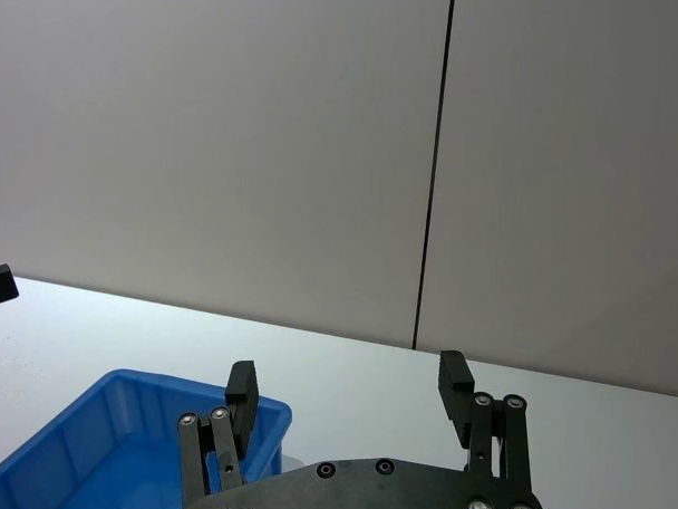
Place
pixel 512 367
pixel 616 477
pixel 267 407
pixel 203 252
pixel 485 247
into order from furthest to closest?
pixel 203 252 > pixel 512 367 > pixel 485 247 > pixel 616 477 > pixel 267 407

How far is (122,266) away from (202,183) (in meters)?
0.202

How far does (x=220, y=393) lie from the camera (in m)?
0.376

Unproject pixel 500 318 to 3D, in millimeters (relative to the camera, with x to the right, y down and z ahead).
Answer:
(195, 78, 531)

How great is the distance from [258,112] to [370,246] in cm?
21.0

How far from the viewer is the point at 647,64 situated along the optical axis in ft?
1.311

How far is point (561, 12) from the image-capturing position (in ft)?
1.330

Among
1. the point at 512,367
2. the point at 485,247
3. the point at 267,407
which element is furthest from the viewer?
the point at 512,367

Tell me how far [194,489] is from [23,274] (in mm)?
770

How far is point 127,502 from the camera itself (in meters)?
0.352

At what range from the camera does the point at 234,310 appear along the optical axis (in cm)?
62.9

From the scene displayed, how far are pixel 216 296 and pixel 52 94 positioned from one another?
35.2 centimetres

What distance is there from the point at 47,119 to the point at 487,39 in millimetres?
578

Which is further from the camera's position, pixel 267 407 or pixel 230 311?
pixel 230 311

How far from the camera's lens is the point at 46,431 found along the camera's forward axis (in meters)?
0.330

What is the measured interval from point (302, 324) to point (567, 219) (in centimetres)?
35.2

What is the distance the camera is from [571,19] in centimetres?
40.5

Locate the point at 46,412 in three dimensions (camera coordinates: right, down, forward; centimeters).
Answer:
(-30.2, 16.3, 44.4)

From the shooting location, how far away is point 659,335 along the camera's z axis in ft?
1.583

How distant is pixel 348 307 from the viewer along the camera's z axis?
583 millimetres

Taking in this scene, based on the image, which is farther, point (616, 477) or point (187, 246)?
point (187, 246)

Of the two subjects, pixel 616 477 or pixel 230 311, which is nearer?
pixel 616 477

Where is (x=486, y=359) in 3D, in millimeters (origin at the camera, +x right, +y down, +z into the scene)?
(188, 134, 557)
